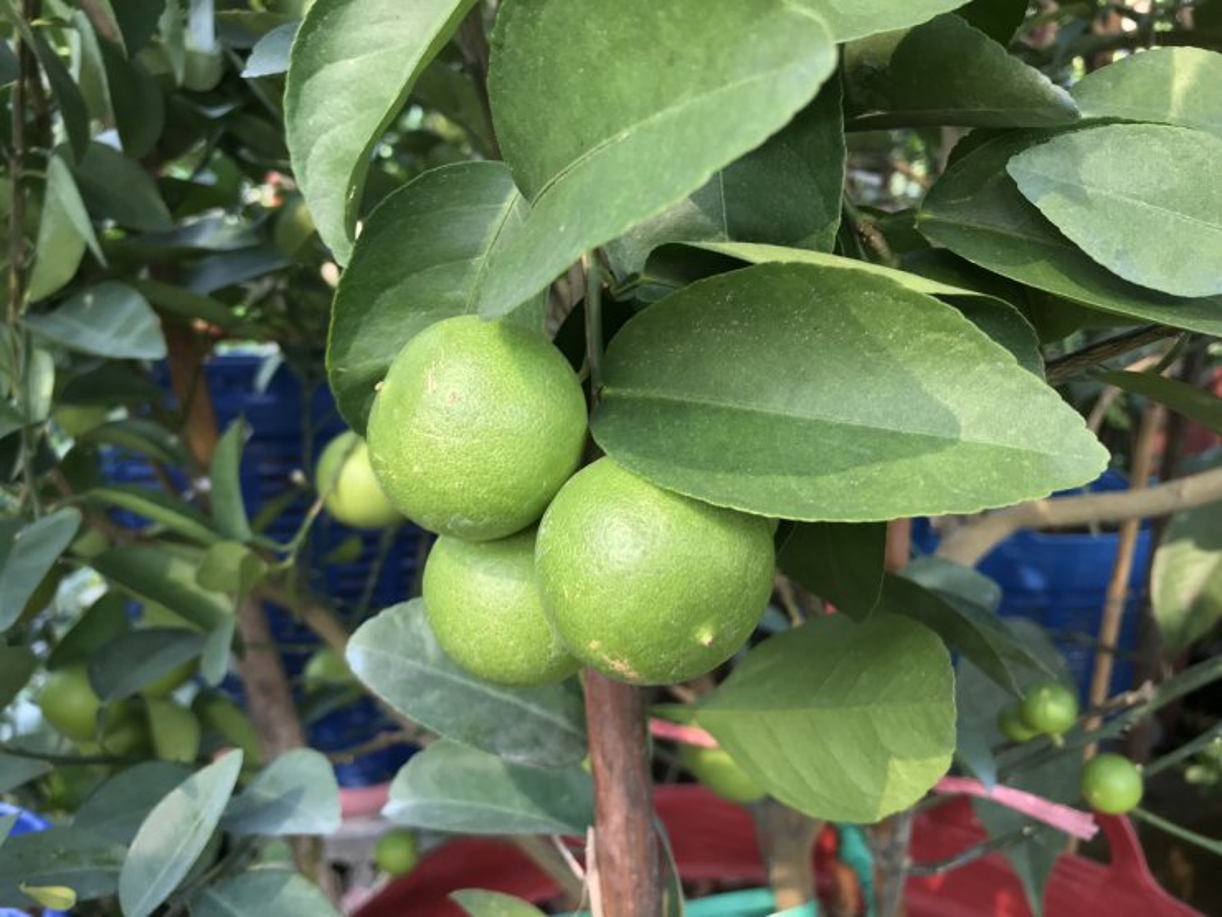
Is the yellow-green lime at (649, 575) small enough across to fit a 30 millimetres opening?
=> Nope
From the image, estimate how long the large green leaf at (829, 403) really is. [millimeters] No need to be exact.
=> 86 millimetres
